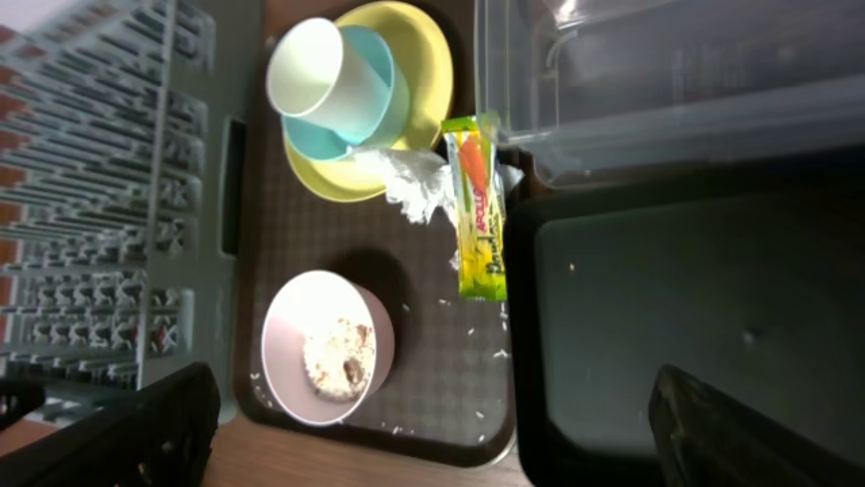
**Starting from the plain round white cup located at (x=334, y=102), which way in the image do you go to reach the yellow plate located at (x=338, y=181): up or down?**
Down.

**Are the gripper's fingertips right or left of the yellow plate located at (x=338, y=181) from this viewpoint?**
Right.

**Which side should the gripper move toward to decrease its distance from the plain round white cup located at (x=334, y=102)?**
Left.

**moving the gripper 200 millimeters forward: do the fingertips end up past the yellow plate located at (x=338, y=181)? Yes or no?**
No.

